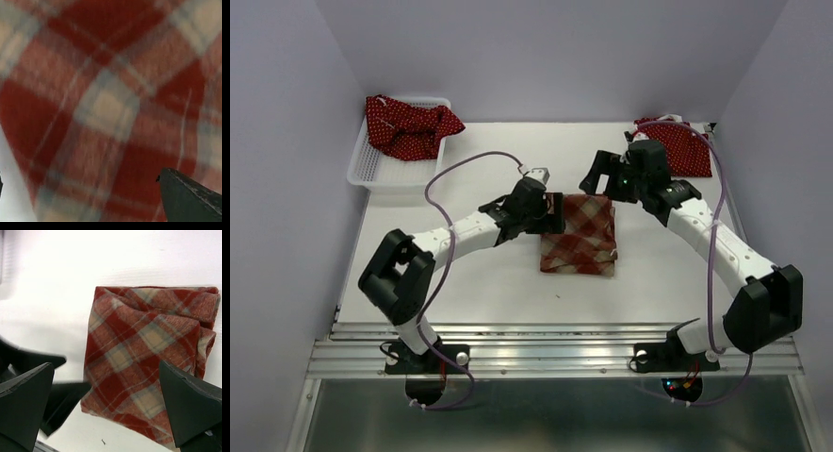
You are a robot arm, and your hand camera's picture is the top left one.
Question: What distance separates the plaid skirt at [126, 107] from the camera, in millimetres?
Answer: The camera is 216 mm from the plaid skirt at [126, 107].

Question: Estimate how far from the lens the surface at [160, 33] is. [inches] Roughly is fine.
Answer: The depth is 8 in.

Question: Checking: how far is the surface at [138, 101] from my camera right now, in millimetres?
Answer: The depth is 221 mm.

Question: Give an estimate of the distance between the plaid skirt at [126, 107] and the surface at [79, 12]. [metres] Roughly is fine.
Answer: Approximately 0.07 m.

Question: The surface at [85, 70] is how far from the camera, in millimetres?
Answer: Looks like 198 mm.

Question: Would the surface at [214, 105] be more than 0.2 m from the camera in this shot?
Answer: yes

